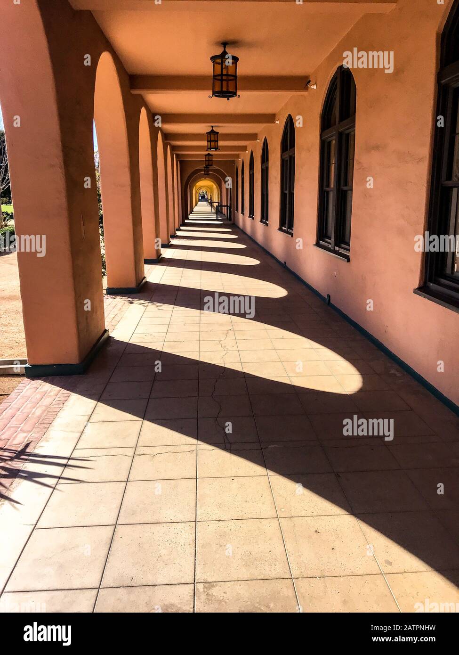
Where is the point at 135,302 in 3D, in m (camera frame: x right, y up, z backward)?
(-1.59, 0.43, -8.25)

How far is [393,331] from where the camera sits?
5.26 m

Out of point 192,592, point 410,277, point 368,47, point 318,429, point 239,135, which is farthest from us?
point 239,135

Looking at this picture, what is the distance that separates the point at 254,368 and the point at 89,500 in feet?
8.24

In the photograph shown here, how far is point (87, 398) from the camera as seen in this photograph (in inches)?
174

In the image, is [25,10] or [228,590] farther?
[25,10]

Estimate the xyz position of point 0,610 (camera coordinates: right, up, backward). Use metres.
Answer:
(-1.03, -1.27, -2.19)

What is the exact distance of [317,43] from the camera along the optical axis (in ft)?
22.1

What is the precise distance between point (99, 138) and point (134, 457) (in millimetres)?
6230

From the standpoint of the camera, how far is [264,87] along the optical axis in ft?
27.8

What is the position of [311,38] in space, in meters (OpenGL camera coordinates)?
(1.10, 3.87, -6.54)

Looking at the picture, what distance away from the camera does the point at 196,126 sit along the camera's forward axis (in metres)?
13.3

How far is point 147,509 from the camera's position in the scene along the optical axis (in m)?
2.87

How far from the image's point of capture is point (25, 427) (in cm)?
386

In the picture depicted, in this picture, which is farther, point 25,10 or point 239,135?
point 239,135

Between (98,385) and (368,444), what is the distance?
101 inches

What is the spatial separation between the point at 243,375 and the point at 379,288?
1.98 meters

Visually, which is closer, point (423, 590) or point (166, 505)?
point (423, 590)

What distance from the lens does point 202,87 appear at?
8.37 meters

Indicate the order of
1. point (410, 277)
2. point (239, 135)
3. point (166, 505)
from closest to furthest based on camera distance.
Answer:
point (166, 505)
point (410, 277)
point (239, 135)

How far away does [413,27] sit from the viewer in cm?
458

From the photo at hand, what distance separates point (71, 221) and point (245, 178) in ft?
56.0

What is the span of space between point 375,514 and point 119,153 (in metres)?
7.16
